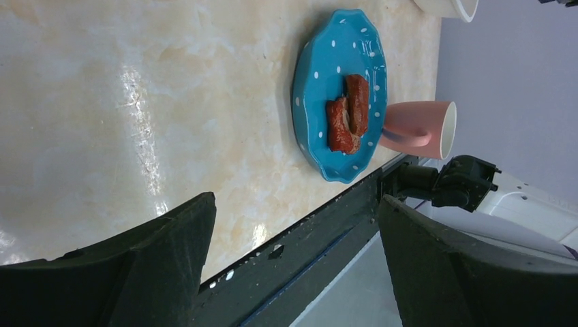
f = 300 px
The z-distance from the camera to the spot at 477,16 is 673 millimetres.
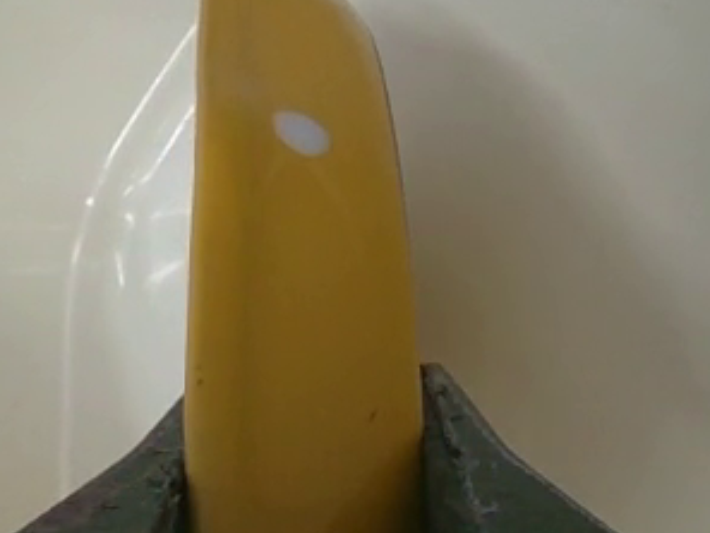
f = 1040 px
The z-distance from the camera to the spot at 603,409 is 219 millimetres.
